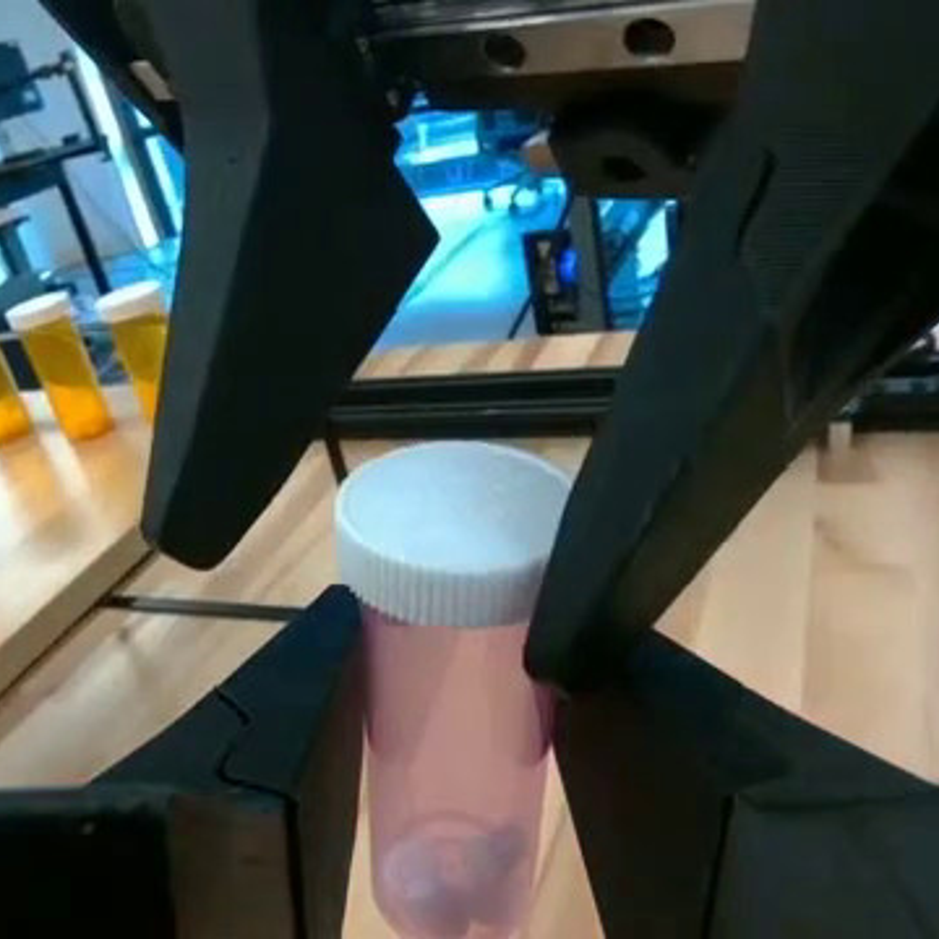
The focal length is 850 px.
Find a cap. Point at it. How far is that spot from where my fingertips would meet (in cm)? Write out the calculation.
Where the fingertips would meet: pixel (449, 625), depth ≈ 11.0 cm
Cap: pixel (447, 509), depth ≈ 8.4 cm
Forward = object depth - fingertip depth = 8.4 - 11.0 = -2.6 cm
Right of the fingertips ≈ -0.3 cm
Down from the fingertips ≈ -1.6 cm
Distance = sqrt(forward^2 + right^2 + down^2) = sqrt((-2.6)^2 + (-0.3)^2 + (-1.6)^2) = 3.1 cm
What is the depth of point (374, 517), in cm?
8.3
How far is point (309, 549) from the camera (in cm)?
53.8
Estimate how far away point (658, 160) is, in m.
0.119
